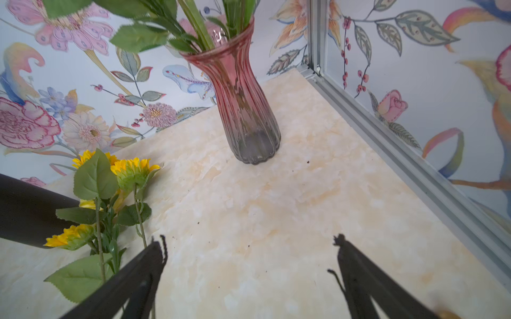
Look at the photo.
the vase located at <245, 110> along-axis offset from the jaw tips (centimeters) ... 20.4
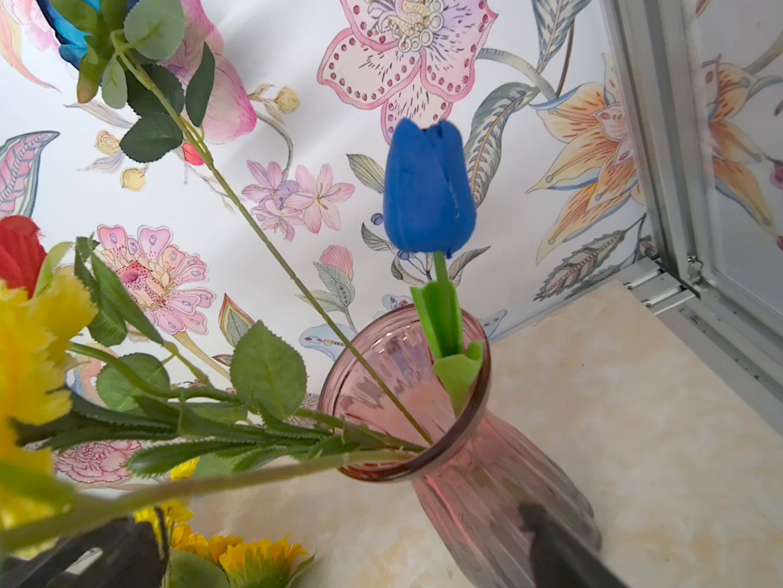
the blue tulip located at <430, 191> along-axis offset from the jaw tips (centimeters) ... 7.5
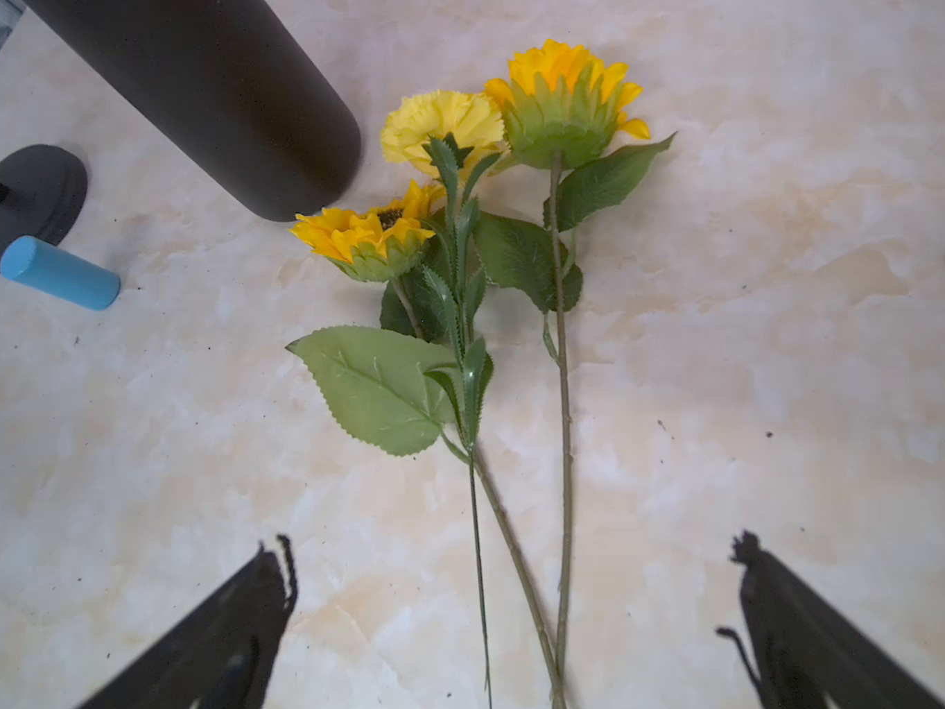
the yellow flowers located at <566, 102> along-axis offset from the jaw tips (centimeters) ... 20.4
